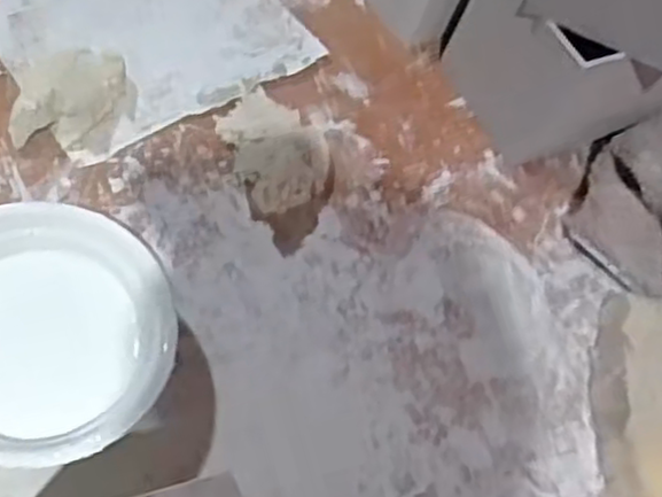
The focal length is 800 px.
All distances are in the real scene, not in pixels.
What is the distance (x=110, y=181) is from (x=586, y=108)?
0.35 meters

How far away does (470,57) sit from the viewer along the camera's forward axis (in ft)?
2.25

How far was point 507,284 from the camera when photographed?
0.61m

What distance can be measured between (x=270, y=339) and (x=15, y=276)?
17.7 centimetres

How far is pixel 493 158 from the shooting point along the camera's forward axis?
67.3 cm

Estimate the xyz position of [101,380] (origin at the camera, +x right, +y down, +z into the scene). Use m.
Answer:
(-0.142, 0.082, 0.477)

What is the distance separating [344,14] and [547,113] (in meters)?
0.19

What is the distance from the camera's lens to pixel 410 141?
66.6 centimetres

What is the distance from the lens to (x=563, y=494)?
0.55 meters

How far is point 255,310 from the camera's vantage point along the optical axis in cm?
55.8

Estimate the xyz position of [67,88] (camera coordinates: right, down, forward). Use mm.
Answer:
(-197, -121, 573)

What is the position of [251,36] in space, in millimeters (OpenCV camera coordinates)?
(-70, -176, 675)

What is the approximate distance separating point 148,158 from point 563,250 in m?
0.31

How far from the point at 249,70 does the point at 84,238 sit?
22.3cm

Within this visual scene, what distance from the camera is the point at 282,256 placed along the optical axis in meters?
0.58

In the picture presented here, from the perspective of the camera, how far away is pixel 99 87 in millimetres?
588

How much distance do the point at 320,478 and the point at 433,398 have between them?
0.10m

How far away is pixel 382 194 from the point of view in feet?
2.08
